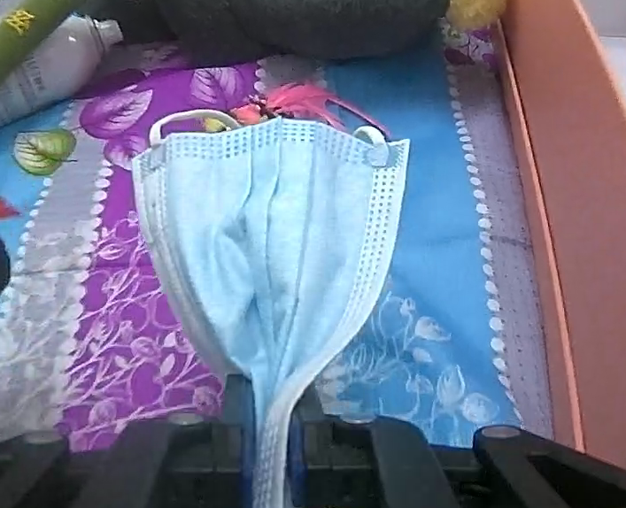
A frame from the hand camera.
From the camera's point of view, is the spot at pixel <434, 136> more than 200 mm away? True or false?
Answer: true
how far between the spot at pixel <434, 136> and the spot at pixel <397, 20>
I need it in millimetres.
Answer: 65 mm
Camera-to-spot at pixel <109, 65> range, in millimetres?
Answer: 414 mm
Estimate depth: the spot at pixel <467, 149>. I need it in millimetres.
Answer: 332 mm
